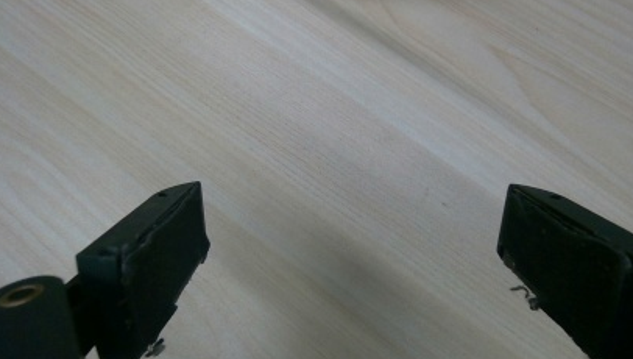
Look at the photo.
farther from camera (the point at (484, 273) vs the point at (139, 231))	The point at (484, 273).
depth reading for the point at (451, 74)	17.5 cm.
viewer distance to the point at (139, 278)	6.4 cm.
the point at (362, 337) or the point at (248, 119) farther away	The point at (248, 119).
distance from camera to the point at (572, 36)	18.2 cm.
